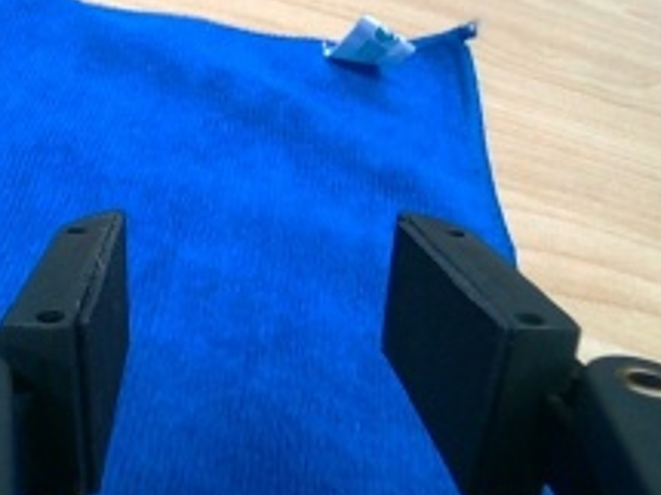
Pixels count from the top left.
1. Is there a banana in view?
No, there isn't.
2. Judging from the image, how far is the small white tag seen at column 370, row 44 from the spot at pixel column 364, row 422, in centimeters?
13.9 centimetres
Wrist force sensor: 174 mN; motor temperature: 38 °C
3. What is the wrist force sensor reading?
174 mN
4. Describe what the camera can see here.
A bright blue cloth with a small pale tag on its far edge lies on a light wood-grain surface. Two dark gripper jaws reach in from the lower left and lower right, with a gap between them and the cloth visible through it.
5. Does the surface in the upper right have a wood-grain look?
Yes, it does.
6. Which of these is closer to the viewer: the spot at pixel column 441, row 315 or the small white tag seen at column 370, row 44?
The spot at pixel column 441, row 315
